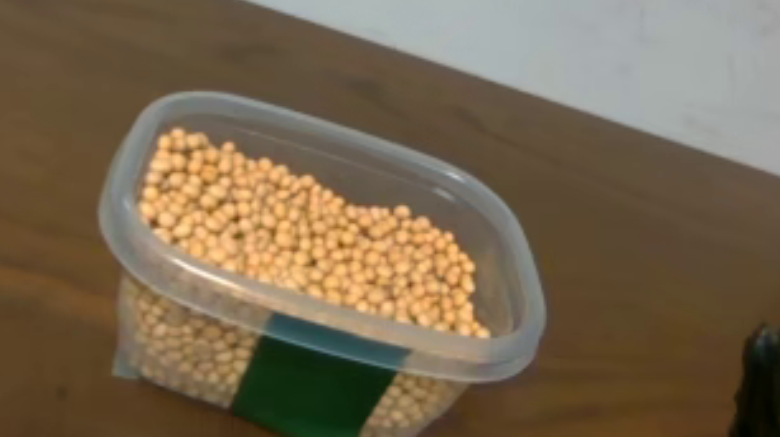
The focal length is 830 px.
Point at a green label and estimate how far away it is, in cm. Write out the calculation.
Position in the image: (321, 392)
Opposite edges: (250, 365), (367, 416)
Apparent size = √((367 - 250)² + (416 - 365)²) = 128 px
Physical size ≈ 4.5 cm
Distance from the camera = focal length · physical size / apparent size = 830 · 4.5 / 128 = 29.2 cm
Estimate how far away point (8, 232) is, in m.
0.339
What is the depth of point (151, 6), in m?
0.559
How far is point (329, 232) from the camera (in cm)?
31.9
